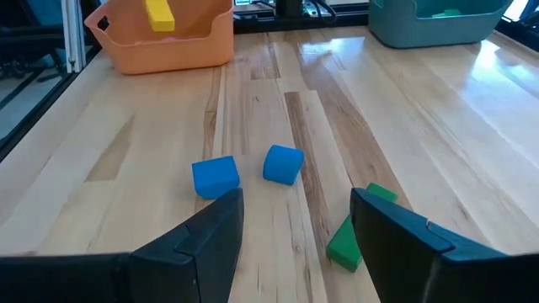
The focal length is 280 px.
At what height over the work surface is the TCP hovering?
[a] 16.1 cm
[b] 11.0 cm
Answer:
[b] 11.0 cm
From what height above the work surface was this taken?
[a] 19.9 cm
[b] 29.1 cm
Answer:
[a] 19.9 cm
